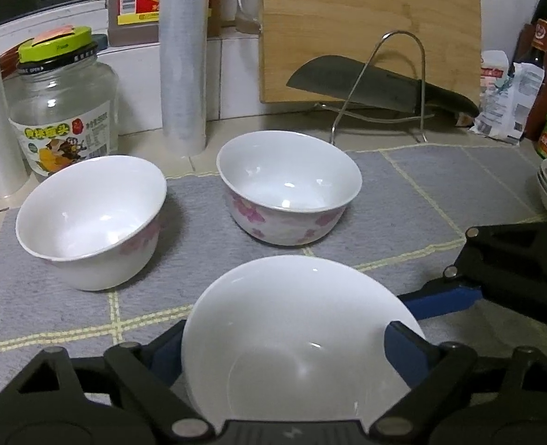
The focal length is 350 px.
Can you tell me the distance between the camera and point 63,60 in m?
0.231

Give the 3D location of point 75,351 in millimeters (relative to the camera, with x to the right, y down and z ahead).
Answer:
(-126, 78, 180)

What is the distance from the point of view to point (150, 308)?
21.2 cm

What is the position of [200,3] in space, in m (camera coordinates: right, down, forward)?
(-0.069, -0.201, 0.269)

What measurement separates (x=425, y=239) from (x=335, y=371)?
0.552 feet

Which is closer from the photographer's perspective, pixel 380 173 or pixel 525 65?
pixel 380 173

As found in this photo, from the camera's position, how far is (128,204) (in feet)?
0.836

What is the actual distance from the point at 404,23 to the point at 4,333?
0.516 metres

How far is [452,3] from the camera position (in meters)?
0.377

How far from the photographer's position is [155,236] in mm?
218

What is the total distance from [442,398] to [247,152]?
0.248 metres

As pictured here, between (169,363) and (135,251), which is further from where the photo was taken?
(135,251)

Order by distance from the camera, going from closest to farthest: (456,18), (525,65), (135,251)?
(135,251), (456,18), (525,65)

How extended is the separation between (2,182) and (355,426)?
389mm

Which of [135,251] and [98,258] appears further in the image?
[135,251]

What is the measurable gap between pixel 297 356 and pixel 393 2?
0.411 m

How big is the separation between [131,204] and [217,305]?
14.2 centimetres

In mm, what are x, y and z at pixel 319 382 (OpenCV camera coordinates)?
(24, 85, 170)

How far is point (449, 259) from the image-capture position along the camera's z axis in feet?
0.883

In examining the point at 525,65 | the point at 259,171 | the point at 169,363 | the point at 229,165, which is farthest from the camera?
the point at 525,65

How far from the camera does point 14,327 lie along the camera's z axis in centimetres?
18.4

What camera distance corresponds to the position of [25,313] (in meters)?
0.195

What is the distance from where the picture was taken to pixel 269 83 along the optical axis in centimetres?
34.0
